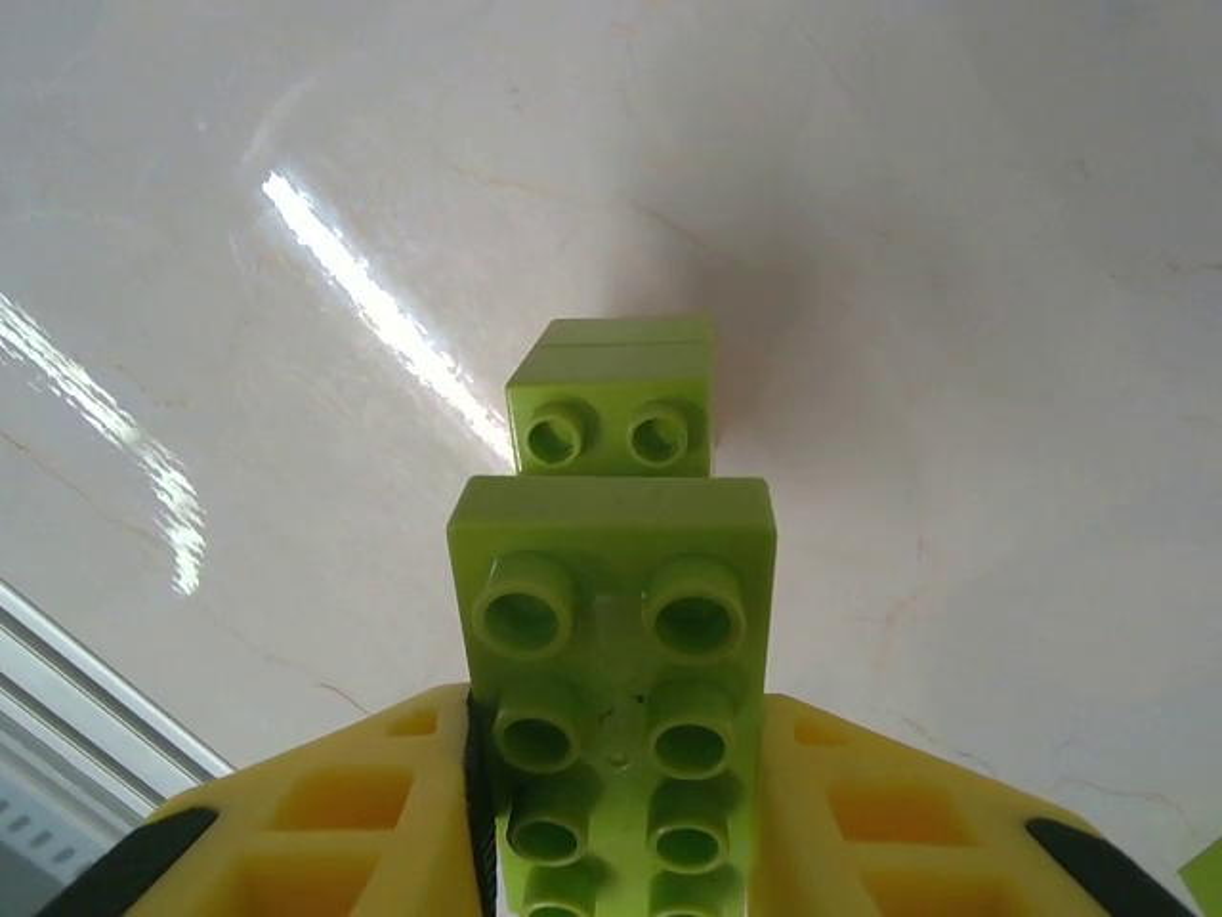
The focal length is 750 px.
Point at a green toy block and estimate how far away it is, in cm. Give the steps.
Pixel: (617, 593)
Edge pixels: (474, 696), (760, 696)
Size in pixels = 760 - 474 = 286 px
True size ~ 3.0 cm
Depth = focal length * true size / size in pixels = 750 * 3.0 / 286 = 7.9 cm
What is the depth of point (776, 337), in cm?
18.5
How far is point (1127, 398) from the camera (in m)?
0.179
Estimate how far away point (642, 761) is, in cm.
8.2
